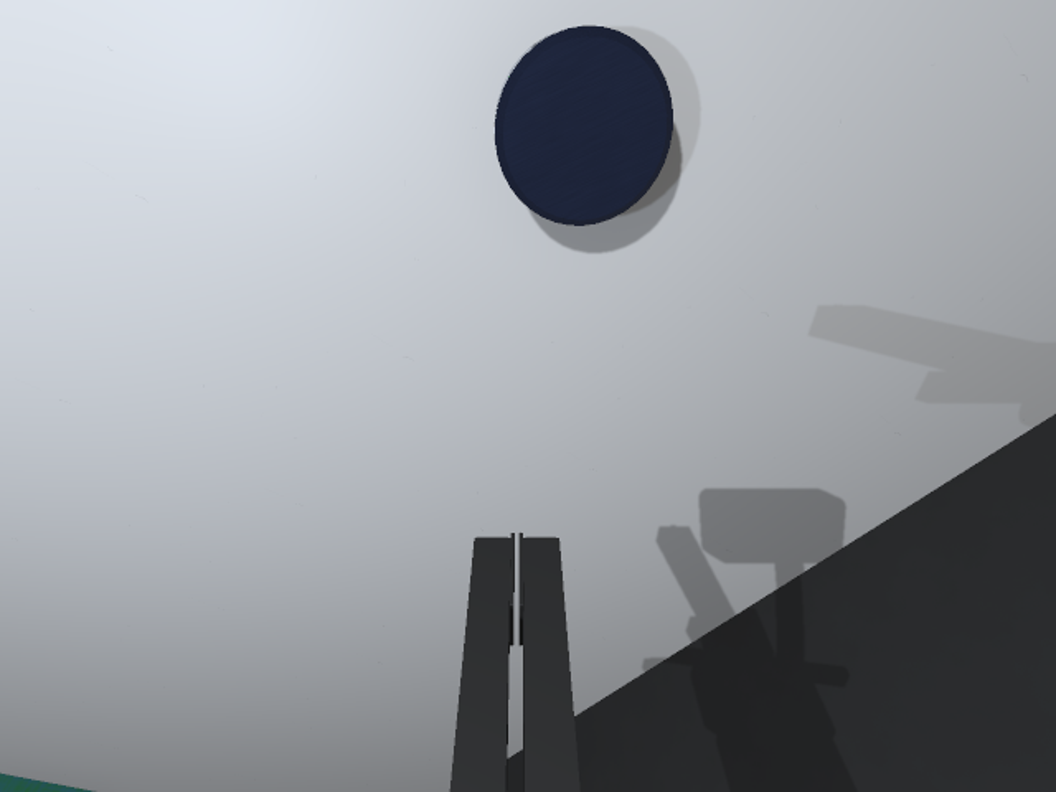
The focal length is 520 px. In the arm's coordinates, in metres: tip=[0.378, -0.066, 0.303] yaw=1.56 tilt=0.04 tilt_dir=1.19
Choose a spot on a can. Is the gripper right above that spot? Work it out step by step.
Can: at (583, 124)
Where the gripper would land: (506, 241)
Gap right in the image ≈ 0.036 m
Gap up in the image ≈ 0.065 m
Image right, in the arm's axes = (cos(yaw), sin(yaw)) = (cos(1.56), sin(1.56)) = (0.011, 1.000)
Image up, in the arm's axes = (-sin(yaw), cos(yaw)) = (-1.000, 0.011)
Move = gap right × image right + gap up × image up = 0.036 × (0.011, 1.000) + 0.065 × (-1.000, 0.011) = (-0.065, 0.037) m
Goal = tip + move = (0.378, -0.066) + (-0.065, 0.037) = (0.313, -0.029) m
Length of the move = √((-0.065)² + 0.037²) = 0.075 m
Lined up (within 0.02 m)? 0.075 ≥ 0.02, so no
